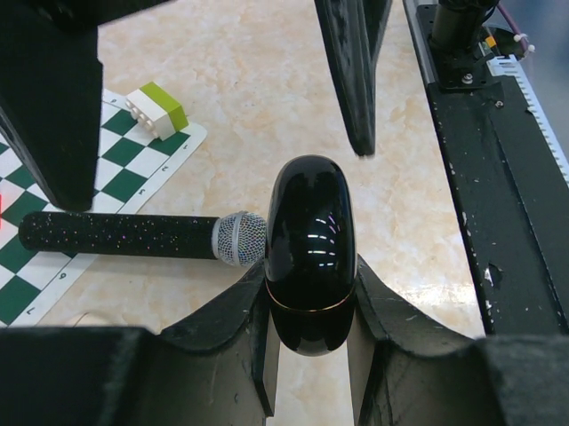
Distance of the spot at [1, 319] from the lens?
~35.8 centimetres
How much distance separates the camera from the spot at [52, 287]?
~37.1 centimetres
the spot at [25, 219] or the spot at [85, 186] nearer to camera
The spot at [85, 186]
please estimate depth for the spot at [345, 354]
~31.4 centimetres
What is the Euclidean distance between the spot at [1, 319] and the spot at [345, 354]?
~30.6 centimetres
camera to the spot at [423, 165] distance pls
~41.6 centimetres
